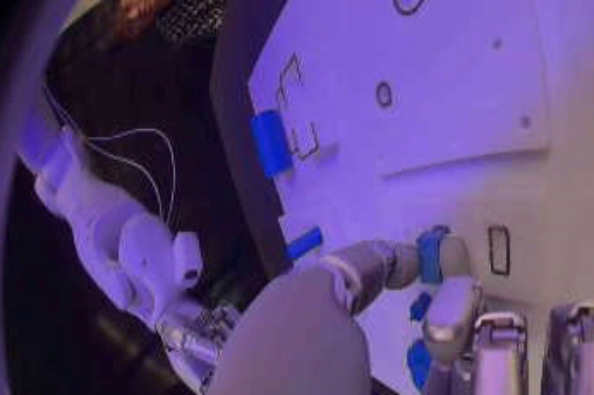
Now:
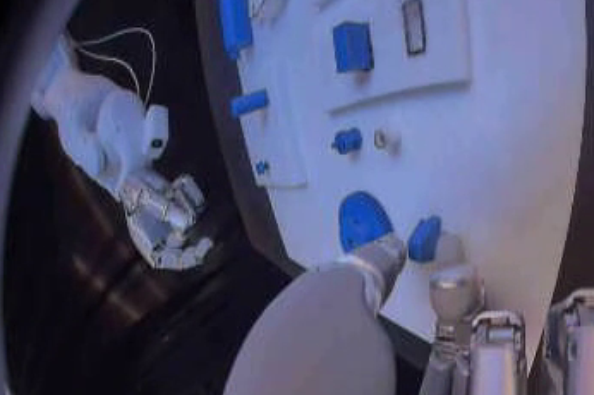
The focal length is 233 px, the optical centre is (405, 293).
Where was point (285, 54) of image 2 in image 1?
[333, 201]
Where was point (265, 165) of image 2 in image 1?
hidden
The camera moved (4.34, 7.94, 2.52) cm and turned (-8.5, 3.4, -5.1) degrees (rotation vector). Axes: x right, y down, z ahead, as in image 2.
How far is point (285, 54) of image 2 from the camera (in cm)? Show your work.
In image 1: (333, 201)
Lens distortion: too large to triangulate
Estimated depth ~ 15.8 cm
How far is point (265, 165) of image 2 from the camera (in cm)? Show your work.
In image 1: hidden, so can't triangulate
Estimated depth ~ 27.1 cm
